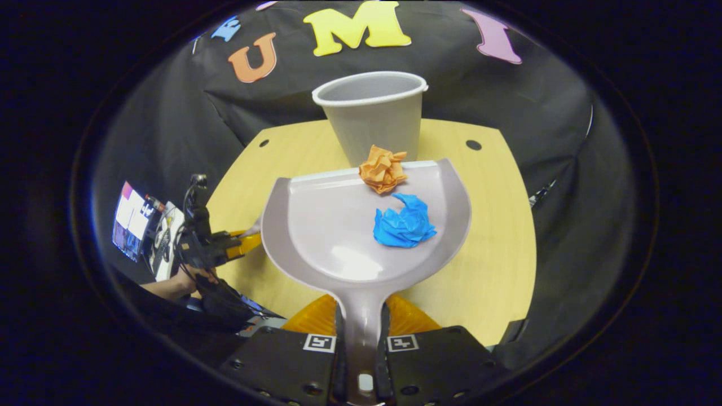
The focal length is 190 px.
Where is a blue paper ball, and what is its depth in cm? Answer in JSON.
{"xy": [404, 221], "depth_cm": 15.7}
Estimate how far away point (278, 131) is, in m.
0.715
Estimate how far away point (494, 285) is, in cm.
25.7
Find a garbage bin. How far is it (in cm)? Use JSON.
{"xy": [371, 113], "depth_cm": 25.5}
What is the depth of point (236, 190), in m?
0.573
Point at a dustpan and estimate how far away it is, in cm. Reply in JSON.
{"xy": [338, 237], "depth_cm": 17.4}
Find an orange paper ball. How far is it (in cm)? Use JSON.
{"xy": [383, 168], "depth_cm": 17.2}
